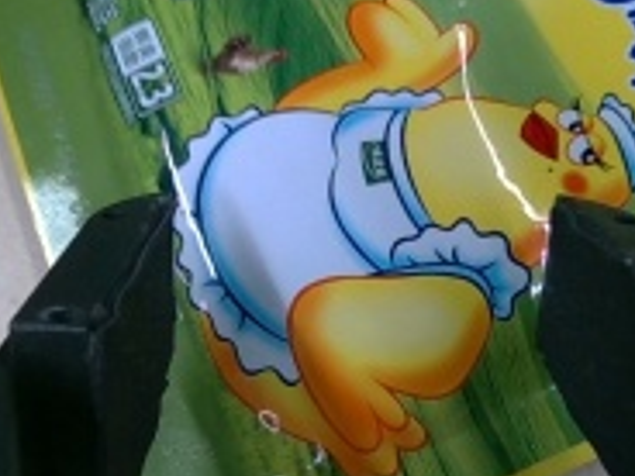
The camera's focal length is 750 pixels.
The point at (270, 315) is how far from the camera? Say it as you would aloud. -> Twelve centimetres
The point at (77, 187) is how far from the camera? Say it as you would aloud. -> Thirteen centimetres
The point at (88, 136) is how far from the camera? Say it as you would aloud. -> Thirteen centimetres
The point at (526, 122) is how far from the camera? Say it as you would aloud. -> Twelve centimetres
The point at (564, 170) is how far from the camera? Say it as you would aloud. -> Twelve centimetres
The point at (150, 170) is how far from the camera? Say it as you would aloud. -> Twelve centimetres
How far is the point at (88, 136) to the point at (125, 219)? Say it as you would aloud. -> Five centimetres
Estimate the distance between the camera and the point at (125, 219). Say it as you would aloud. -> Nine centimetres
